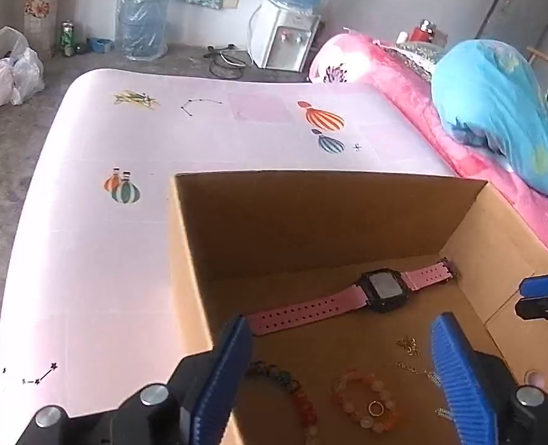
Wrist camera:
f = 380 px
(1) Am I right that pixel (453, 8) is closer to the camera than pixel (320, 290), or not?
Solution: no
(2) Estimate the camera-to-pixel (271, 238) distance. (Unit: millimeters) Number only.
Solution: 302
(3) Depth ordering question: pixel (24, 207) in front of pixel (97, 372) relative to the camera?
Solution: no
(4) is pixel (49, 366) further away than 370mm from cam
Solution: no
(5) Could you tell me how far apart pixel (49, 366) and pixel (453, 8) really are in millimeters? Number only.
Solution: 2763
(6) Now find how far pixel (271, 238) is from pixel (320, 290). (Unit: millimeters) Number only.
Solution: 71
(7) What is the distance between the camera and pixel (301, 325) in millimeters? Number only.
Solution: 303
